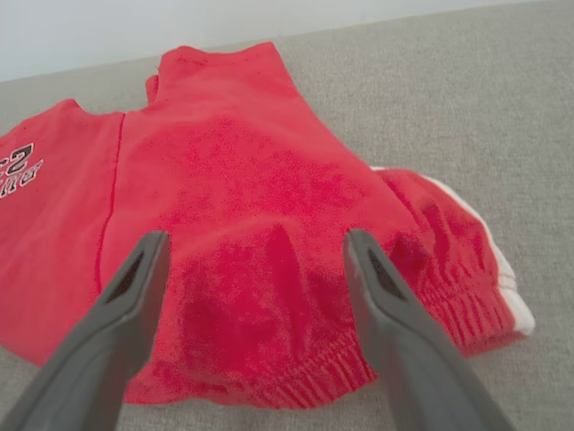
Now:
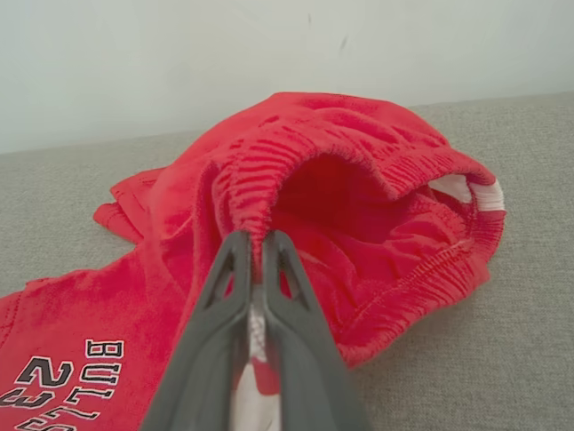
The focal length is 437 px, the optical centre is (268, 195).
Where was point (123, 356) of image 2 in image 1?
hidden
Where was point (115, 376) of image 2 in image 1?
hidden
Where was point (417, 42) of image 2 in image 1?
out of view
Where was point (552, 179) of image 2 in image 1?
out of view
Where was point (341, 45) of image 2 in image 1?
out of view
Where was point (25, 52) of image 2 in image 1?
out of view
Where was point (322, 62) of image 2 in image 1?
out of view
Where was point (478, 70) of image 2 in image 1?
out of view
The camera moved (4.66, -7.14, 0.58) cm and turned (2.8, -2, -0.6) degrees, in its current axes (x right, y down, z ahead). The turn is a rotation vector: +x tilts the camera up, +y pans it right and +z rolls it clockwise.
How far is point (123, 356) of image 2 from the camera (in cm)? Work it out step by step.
In image 1: hidden, so can't triangulate
Depth by eye ≈ 21.4 cm
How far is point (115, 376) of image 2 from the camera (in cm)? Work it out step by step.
In image 1: hidden, so can't triangulate
Depth by eye ≈ 20.6 cm
